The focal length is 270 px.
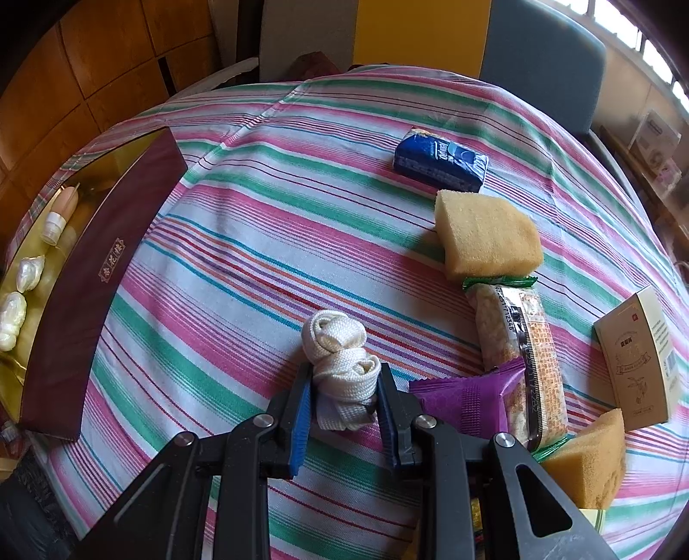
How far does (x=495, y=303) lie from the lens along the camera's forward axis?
0.120 m

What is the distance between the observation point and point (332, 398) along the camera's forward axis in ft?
0.332

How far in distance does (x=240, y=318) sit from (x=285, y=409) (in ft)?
0.230

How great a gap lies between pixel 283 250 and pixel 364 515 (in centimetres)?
15.4

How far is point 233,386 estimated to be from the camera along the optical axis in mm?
121

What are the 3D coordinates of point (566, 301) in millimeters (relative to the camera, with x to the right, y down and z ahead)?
(166, 1, 143)

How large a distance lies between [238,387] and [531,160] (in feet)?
1.092

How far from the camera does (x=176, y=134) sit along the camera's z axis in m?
0.267

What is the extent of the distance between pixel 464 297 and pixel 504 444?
9.8 cm

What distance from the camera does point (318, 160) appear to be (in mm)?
203

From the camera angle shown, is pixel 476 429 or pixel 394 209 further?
pixel 394 209

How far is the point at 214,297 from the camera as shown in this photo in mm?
143

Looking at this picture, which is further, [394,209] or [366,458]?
[394,209]

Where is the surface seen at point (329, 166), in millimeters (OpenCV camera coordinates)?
(-10, -111, 199)

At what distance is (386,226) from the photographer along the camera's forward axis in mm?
170

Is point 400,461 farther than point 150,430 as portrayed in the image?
No

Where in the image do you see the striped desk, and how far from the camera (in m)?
[241, 267], 0.152 m

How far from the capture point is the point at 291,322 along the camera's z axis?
138 millimetres
